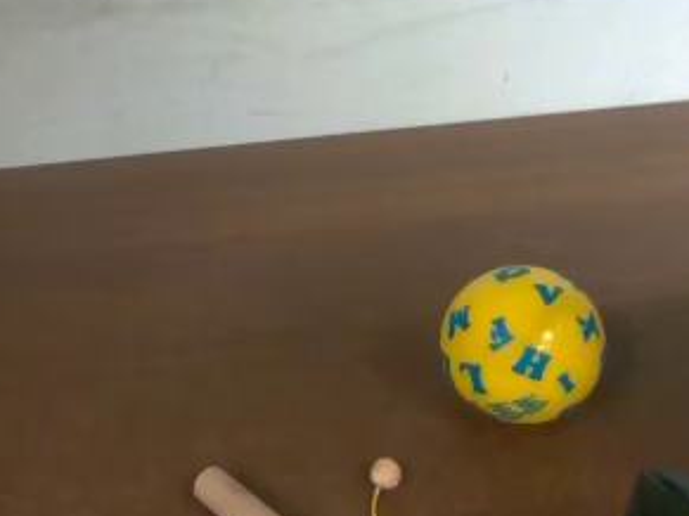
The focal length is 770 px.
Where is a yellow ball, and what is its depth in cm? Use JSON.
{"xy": [519, 334], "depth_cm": 31.4}
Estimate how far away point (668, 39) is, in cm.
59.7
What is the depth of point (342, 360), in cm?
39.1
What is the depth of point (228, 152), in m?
0.637
